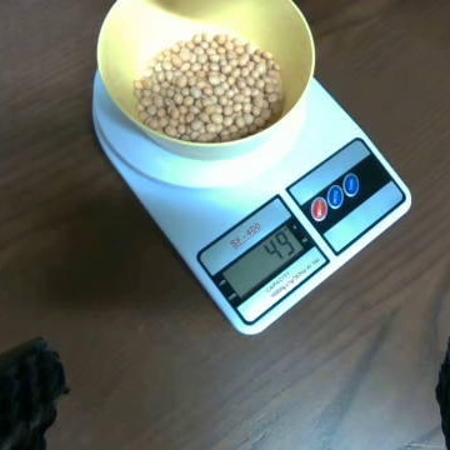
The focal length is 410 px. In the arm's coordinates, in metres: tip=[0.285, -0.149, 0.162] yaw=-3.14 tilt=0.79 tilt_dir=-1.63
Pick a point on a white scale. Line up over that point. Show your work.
White scale: pixel (266, 214)
Going straight down, the gripper lands at: (234, 366)
Error right in the image ≈ 0.018 m
Error up in the image ≈ 0.093 m
Image right, in the arm's axes = (cos(yaw), sin(yaw)) = (cos(-3.14), sin(-3.14)) = (-1.000, -0.002)
Image up, in the arm's axes = (-sin(yaw), cos(yaw)) = (0.002, -1.000)
Move = error right × image right + error up × image up = 0.018 × (-1.000, -0.002) + 0.093 × (0.002, -1.000) = (-0.018, -0.093) m
New position = tip + move = (0.285, -0.149) + (-0.018, -0.093) = (0.267, -0.242) m
Distance to move = √((-0.018)² + (-0.093)²) = 0.095 m
Lined up before the move (within 0.02 m)? 0.095 ≥ 0.02, so no
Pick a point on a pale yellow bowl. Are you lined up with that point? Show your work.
Pale yellow bowl: pixel (146, 24)
Going straight down, the gripper lands at: (234, 366)
Error right in the image ≈ -0.060 m
Error up in the image ≈ 0.196 m
Image right, in the arm's axes = (cos(yaw), sin(yaw)) = (cos(-3.14), sin(-3.14)) = (-1.000, -0.002)
Image up, in the arm's axes = (-sin(yaw), cos(yaw)) = (0.002, -1.000)
Move = error right × image right + error up × image up = -0.060 × (-1.000, -0.002) + 0.196 × (0.002, -1.000) = (0.060, -0.196) m
New position = tip + move = (0.285, -0.149) + (0.060, -0.196) = (0.345, -0.345) m
Distance to move = √(0.060² + (-0.196)²) = 0.205 m
Lined up (within 0.02 m)? 0.205 ≥ 0.02, so no
